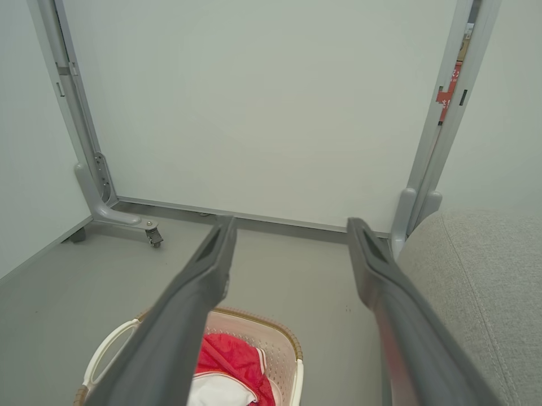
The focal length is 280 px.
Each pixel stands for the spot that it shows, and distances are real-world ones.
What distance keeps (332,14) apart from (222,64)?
0.938ft

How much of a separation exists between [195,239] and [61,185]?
1.293 ft

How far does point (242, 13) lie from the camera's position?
63.5 centimetres

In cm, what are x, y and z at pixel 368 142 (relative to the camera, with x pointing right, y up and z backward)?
(25.6, 15.7, -71.4)

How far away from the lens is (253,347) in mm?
490

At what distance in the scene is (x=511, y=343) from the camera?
24.7 centimetres

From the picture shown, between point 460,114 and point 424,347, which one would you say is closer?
point 424,347

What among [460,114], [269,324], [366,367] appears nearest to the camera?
[269,324]

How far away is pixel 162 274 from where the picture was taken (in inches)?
30.83

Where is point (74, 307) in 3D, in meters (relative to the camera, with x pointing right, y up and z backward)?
(-0.484, -0.258, -0.683)

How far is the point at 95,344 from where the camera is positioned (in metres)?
0.601

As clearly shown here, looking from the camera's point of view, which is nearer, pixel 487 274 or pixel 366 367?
pixel 487 274

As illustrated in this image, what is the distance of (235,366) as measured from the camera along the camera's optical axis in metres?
0.469

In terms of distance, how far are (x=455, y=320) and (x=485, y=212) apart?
223 millimetres

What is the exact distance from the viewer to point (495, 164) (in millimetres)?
664

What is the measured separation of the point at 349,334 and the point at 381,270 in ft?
2.043

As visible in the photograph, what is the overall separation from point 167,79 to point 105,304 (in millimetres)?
606

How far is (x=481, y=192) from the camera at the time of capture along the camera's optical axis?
0.705 meters

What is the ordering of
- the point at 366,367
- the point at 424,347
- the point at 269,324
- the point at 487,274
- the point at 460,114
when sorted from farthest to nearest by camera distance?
1. the point at 460,114
2. the point at 366,367
3. the point at 269,324
4. the point at 487,274
5. the point at 424,347

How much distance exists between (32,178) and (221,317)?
590 millimetres

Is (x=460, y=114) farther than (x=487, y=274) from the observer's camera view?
Yes

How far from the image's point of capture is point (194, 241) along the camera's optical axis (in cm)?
90.8

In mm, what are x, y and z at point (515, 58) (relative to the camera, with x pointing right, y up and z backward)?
(525, 311, -551)
